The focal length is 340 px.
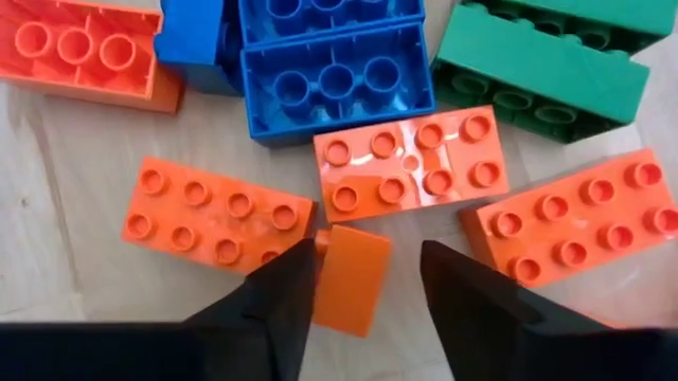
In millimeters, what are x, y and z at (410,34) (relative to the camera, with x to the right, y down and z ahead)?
(23, -52, 112)

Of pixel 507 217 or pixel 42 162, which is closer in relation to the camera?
pixel 507 217

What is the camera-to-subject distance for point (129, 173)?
13.8 cm

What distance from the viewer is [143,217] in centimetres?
11.5

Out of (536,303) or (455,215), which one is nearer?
(536,303)

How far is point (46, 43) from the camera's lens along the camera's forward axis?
11.9 cm

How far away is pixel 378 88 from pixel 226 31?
0.05 metres

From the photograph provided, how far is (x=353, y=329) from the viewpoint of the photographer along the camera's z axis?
0.324 ft

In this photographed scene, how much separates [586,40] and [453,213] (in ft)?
0.24

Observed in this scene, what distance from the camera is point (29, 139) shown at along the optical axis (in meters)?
0.14

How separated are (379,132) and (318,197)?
0.04 meters

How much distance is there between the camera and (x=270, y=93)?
0.382 feet

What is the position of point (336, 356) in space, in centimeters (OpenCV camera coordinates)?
(-0.2, 6.3, 13.1)

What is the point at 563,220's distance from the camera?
0.11 metres

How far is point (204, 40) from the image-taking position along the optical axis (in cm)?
10.8

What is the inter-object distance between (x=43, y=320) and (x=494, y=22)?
198 mm

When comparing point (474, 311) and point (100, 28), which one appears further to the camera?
point (100, 28)

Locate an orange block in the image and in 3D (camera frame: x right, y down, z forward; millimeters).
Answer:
(352,277), at (3, 24, 98)
